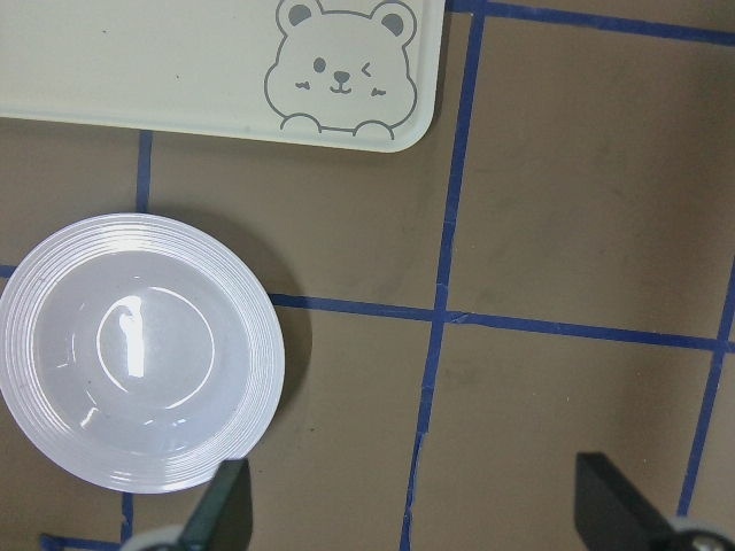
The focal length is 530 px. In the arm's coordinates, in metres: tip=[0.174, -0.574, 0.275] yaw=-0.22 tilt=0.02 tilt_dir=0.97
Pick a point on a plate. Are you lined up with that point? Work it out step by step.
Plate: at (141, 343)
Spot straight below the gripper: (383, 314)
Offset right in the image ~ -0.196 m
Offset up in the image ~ -0.018 m
Image right, in the arm's axes = (cos(yaw), sin(yaw)) = (cos(-0.22), sin(-0.22)) = (0.976, -0.218)
Image up, in the arm's axes = (-sin(yaw), cos(yaw)) = (0.218, 0.976)
Move = offset right * image right + offset up * image up = -0.196 * (0.976, -0.218) + (-0.018) * (0.218, 0.976) = (-0.195, 0.025) m
New position = tip + move = (0.174, -0.574) + (-0.195, 0.025) = (-0.021, -0.549) m
Length of the move = sqrt((-0.195)**2 + 0.025**2) = 0.197 m
Lined up (within 0.02 m)? 0.197 >= 0.02, so no
